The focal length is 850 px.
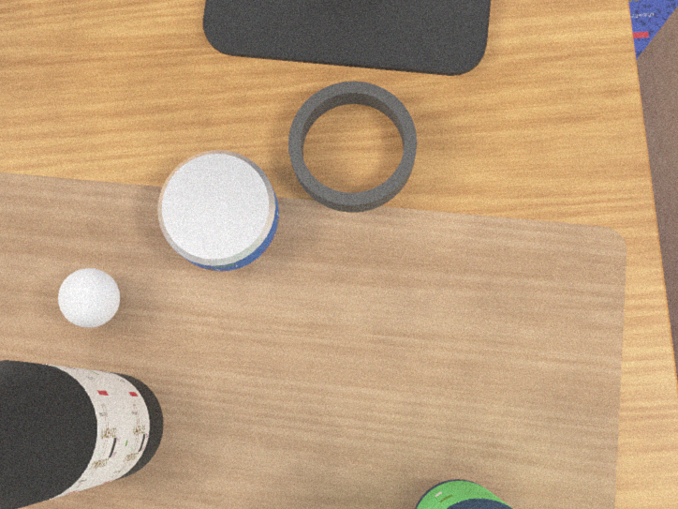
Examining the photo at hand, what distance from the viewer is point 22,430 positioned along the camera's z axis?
15.61 inches

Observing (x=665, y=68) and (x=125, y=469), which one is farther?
(x=665, y=68)

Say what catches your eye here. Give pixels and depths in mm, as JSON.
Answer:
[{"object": "can", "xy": [218, 210], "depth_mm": 601}, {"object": "ball", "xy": [89, 297], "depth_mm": 587}]

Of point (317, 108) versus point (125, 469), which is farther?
point (317, 108)

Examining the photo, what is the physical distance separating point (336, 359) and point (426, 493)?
0.369 feet

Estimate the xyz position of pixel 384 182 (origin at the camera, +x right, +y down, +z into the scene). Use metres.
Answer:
(0.033, -0.052, 0.611)

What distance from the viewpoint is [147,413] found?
0.571 m

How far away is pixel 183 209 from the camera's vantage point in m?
0.602

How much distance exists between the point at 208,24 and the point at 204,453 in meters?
0.324

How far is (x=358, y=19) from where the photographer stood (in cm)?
65.0

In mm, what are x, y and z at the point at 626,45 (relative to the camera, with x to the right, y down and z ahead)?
(219, -159, 648)

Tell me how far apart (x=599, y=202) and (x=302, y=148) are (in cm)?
22.4

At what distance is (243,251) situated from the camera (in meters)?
0.596

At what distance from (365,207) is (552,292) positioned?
0.149m

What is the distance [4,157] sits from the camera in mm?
652

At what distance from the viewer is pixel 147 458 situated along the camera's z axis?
594mm

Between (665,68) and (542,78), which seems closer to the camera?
(542,78)

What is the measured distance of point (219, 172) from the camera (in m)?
0.606
